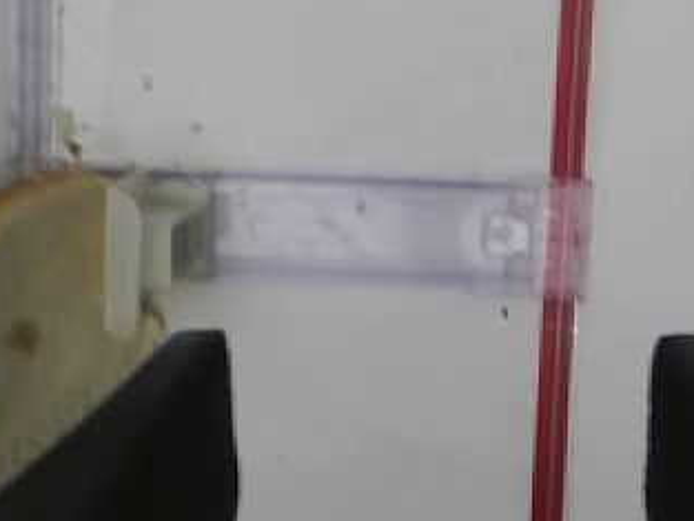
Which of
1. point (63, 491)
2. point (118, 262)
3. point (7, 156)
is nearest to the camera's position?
point (63, 491)

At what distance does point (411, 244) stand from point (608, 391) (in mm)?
78

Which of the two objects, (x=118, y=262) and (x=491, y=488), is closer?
(x=118, y=262)

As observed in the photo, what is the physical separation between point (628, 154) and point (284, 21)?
113 millimetres

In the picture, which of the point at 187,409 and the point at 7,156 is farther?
the point at 7,156

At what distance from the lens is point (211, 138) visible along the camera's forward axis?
33.6 cm

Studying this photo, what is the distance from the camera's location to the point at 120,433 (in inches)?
3.88

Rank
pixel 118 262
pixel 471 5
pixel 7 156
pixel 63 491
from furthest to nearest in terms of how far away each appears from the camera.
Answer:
pixel 7 156 > pixel 471 5 > pixel 118 262 > pixel 63 491

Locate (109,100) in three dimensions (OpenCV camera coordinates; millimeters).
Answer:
(-73, -49, 337)

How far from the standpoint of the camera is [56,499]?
8.9 centimetres

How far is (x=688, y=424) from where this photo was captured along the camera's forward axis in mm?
103

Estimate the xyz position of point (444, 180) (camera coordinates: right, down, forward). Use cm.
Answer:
(3.0, -2.4, 33.3)

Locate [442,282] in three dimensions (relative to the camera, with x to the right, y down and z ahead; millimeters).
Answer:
(30, 7, 341)

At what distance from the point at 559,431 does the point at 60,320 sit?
15.6cm

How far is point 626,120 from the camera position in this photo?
1.064 ft

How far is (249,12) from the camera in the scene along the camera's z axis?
1.070ft

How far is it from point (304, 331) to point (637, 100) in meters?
0.13

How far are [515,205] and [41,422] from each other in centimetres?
15.0

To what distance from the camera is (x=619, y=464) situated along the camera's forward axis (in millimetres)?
351

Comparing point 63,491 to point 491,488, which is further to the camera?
point 491,488

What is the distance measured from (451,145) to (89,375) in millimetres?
126

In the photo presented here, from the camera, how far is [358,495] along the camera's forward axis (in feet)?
1.18

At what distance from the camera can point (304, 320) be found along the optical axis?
0.35m
